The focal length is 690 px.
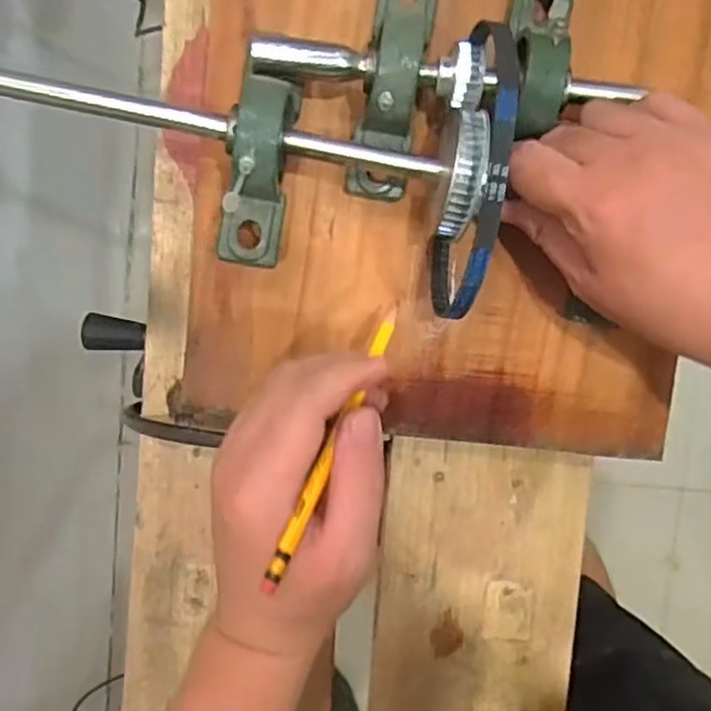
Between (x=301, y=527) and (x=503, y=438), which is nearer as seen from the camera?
(x=301, y=527)

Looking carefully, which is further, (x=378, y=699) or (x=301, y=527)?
(x=378, y=699)

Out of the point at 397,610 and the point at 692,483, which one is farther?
the point at 692,483

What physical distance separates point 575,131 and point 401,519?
0.822 ft

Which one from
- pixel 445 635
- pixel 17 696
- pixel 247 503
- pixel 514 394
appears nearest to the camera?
pixel 247 503

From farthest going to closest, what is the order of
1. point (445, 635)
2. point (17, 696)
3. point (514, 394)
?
point (17, 696) → point (445, 635) → point (514, 394)

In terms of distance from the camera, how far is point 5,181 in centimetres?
74.1

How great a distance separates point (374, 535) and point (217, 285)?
174 mm

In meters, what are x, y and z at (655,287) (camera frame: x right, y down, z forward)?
(0.135, -0.030, 0.312)

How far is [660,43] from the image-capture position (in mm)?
387

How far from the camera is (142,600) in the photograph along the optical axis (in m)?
0.446

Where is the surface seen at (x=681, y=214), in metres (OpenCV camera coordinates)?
(0.141, -0.061, 0.299)

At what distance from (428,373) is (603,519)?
104.9 cm

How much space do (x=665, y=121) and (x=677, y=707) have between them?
459mm

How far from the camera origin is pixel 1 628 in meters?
0.827

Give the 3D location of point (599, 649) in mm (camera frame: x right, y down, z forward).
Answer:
(216, 261, 615)

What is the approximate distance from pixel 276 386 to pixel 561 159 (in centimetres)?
16.9

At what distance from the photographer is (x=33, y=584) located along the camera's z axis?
903 mm

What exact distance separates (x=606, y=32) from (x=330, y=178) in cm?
17.4

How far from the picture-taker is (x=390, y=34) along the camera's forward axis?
332 mm

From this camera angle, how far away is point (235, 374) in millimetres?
404

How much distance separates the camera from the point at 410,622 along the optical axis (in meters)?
0.448

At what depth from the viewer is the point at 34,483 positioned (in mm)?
896
